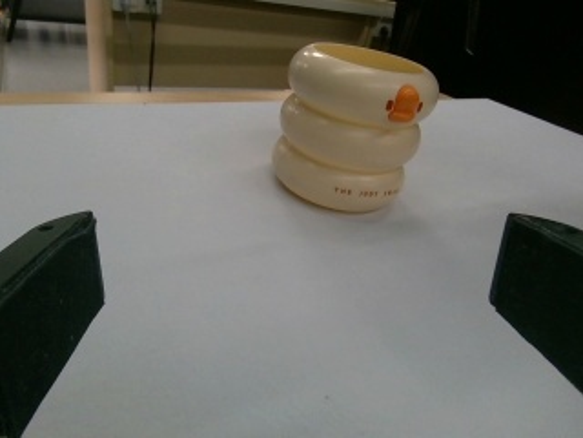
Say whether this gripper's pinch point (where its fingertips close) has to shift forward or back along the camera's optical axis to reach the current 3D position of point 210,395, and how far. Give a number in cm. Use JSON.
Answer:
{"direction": "forward", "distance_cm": 4.2}

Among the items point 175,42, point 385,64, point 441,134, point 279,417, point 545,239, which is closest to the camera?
point 545,239

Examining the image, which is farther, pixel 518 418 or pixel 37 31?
pixel 37 31

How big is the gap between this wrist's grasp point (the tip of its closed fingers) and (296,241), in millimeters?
140

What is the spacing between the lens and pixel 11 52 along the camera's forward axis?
8.566ft

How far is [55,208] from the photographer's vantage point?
0.23m

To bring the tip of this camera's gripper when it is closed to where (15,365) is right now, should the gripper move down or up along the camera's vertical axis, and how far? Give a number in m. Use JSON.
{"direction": "down", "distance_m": 0.019}

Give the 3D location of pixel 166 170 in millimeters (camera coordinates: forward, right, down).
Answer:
(295, -96, -37)

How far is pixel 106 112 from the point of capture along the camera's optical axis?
0.36 m

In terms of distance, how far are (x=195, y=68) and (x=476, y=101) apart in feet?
3.83

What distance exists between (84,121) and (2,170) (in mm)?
102

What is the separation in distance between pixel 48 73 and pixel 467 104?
2.60 metres

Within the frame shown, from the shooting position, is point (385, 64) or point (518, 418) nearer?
point (518, 418)

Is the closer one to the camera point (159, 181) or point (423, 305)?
point (423, 305)

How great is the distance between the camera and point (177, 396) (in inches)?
5.92

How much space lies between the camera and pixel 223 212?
26.2cm

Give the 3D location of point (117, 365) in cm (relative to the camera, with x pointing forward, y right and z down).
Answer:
(15.5, -7.1, 6.0)

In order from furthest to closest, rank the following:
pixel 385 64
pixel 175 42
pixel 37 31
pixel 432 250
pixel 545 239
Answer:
pixel 37 31 → pixel 175 42 → pixel 385 64 → pixel 432 250 → pixel 545 239

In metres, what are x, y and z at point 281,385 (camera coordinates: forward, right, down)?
(0.165, -0.004, 0.070)

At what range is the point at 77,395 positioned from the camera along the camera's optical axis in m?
0.14

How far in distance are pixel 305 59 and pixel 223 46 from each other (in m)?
1.45

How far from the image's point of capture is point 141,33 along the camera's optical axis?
1.37m

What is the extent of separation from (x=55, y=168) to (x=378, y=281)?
23.0 centimetres

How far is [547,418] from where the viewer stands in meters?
0.18

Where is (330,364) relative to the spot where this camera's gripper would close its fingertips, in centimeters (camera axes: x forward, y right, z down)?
(6.8, 1.8, 6.3)

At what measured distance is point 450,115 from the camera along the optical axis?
578 millimetres

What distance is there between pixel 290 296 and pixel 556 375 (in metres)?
0.14
